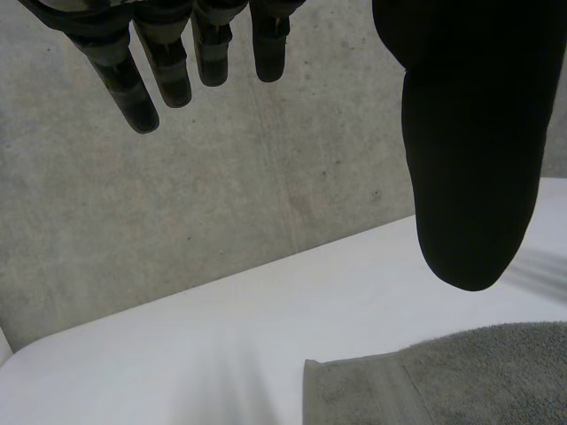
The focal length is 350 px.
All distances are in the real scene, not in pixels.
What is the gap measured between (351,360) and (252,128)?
0.48m

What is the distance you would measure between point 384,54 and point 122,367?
757mm

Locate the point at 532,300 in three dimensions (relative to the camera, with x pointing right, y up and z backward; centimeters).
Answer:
(27.4, -9.4, -38.0)

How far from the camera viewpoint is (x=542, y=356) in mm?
292

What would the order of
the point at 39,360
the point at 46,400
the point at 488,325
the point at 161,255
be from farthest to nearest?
1. the point at 161,255
2. the point at 39,360
3. the point at 46,400
4. the point at 488,325

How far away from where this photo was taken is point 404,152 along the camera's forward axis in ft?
2.61

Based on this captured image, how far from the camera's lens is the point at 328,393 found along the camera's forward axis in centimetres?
32.1

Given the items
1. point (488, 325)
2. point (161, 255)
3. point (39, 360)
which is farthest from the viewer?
point (161, 255)

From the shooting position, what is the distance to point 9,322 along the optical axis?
0.63 m

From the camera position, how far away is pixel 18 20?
56.2cm

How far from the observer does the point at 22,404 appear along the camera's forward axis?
1.452 feet

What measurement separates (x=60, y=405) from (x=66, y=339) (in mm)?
226

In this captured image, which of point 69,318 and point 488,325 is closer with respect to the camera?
point 488,325

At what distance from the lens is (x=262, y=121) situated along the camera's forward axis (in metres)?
0.70

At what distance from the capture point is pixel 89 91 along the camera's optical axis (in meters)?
0.61

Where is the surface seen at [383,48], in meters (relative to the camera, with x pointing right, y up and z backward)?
(0.212, 0.359, -0.741)

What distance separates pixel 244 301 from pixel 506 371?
1.276ft

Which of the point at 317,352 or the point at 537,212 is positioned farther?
the point at 537,212

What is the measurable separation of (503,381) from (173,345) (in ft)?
1.32

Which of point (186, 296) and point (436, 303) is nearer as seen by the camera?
point (436, 303)

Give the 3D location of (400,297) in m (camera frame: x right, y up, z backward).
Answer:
(0.157, -0.111, -0.468)

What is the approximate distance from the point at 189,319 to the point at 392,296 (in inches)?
12.73

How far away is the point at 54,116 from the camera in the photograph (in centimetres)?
59.9
